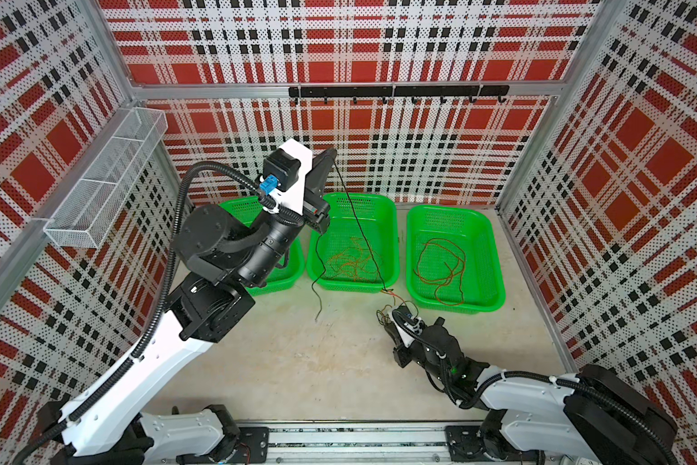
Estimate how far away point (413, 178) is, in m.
1.208
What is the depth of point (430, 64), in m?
0.877
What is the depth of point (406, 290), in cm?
91.4
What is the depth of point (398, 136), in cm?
106.3
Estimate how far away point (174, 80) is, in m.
0.906
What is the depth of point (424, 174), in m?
1.192
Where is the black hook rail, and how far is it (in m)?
(326, 93), 0.897 m
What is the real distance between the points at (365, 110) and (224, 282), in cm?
78.1
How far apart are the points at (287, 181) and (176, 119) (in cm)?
77.1
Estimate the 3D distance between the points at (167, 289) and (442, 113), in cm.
91.2
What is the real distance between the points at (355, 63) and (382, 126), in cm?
21.9
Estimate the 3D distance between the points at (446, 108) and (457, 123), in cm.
6.8
